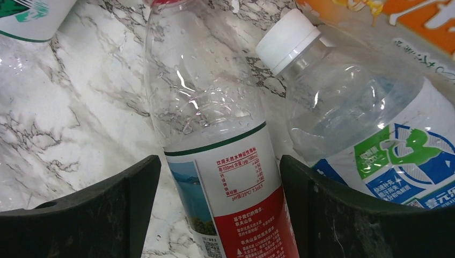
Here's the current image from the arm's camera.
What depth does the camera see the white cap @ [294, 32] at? approx. 4.3 inches
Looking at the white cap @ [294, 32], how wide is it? approx. 0.7 inches
